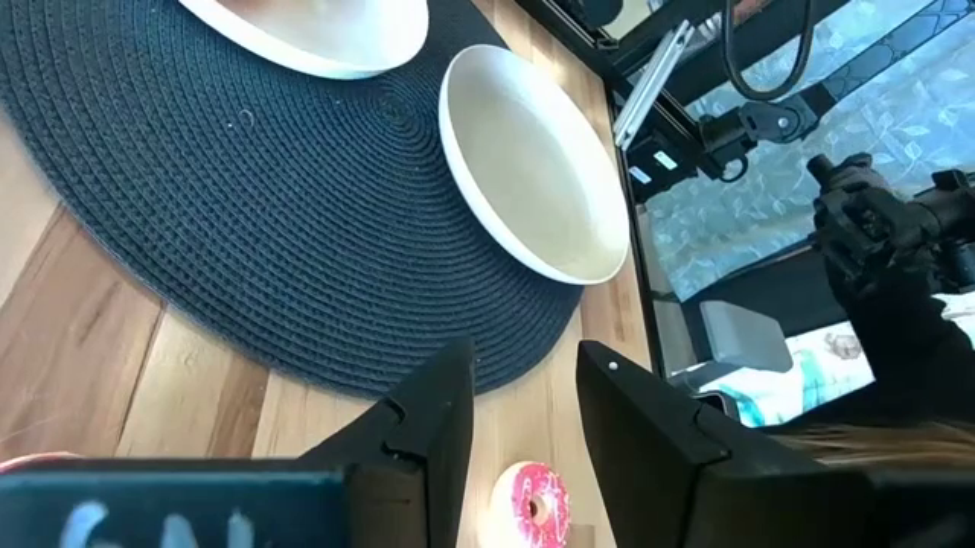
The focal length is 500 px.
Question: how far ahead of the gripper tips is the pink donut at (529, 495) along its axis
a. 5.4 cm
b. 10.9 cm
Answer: b

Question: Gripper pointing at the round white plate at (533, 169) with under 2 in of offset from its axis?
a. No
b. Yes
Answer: b

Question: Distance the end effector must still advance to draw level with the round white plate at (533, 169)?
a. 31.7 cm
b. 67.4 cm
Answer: a

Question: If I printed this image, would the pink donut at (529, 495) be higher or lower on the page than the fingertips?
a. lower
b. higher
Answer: a

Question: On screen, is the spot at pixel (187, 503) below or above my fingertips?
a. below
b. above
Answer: a

